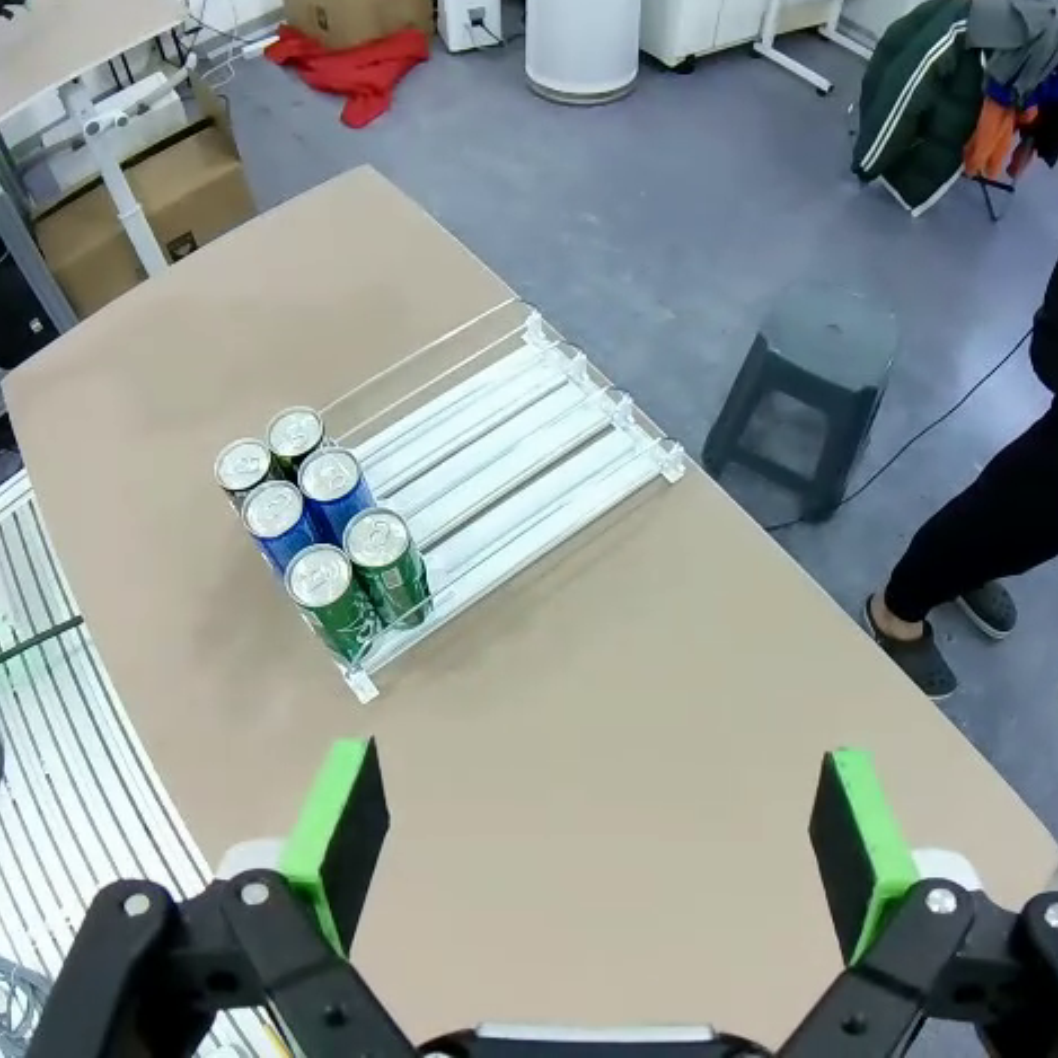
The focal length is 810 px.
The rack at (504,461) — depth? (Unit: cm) 79.6 centimeters
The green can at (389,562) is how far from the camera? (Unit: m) 0.596 meters
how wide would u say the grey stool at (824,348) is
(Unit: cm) 27.8 centimeters
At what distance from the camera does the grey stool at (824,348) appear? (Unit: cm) 148.6 centimeters
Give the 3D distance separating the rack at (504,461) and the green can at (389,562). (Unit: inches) 9.1 inches
